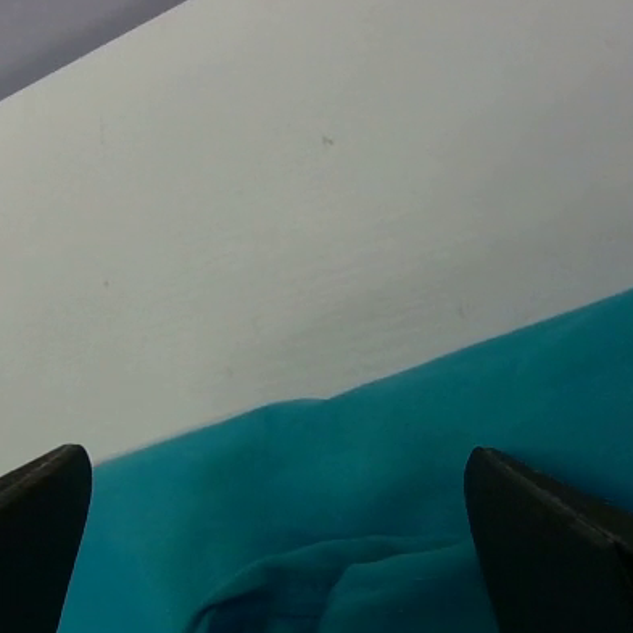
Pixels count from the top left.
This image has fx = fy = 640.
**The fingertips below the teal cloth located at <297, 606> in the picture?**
no

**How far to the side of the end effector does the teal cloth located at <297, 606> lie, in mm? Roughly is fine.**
right 9 mm

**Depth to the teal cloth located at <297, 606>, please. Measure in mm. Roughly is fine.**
about 175 mm

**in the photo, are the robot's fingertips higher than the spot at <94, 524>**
yes

